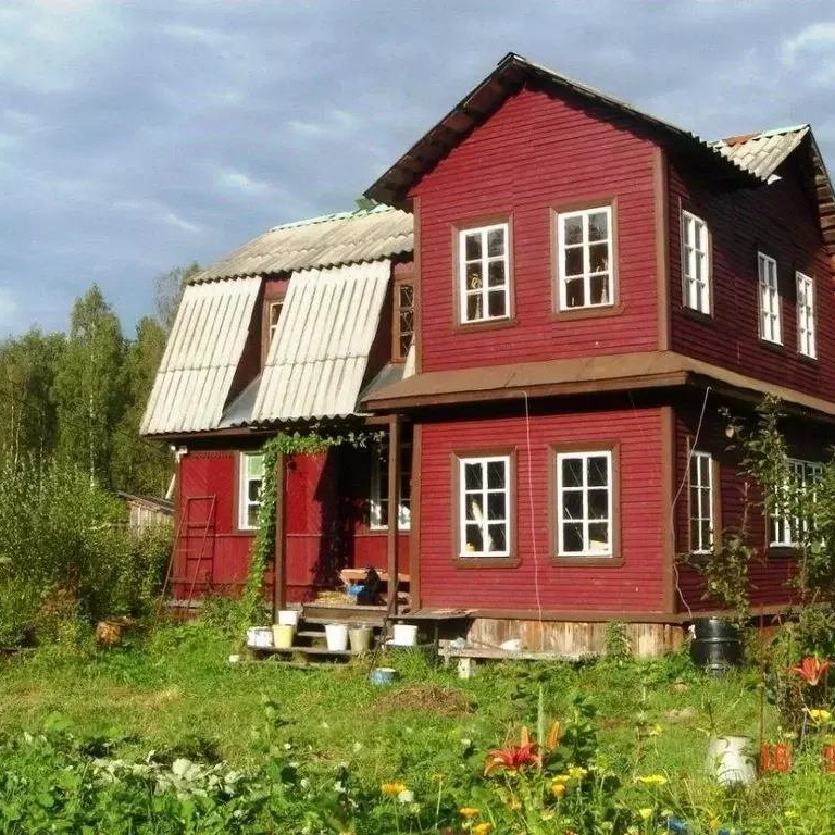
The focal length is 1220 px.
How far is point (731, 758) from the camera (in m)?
6.43
